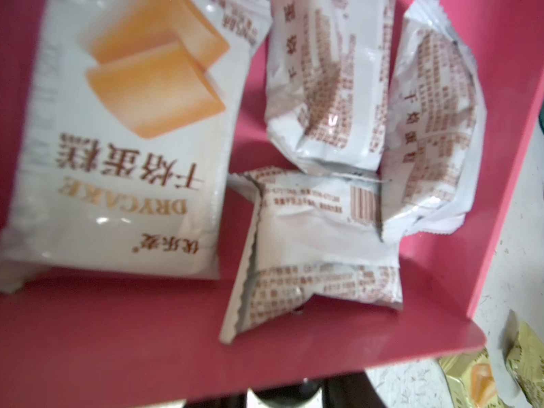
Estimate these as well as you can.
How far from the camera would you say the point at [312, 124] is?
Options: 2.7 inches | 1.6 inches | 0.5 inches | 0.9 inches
2.7 inches
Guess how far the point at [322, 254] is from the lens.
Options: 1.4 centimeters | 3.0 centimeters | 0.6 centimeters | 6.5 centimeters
6.5 centimeters
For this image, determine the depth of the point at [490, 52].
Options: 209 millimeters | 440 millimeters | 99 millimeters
99 millimeters
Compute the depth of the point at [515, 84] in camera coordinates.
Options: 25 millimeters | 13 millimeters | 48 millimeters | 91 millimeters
91 millimeters
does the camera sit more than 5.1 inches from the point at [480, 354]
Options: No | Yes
Yes
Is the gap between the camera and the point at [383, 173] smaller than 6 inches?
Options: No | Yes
Yes
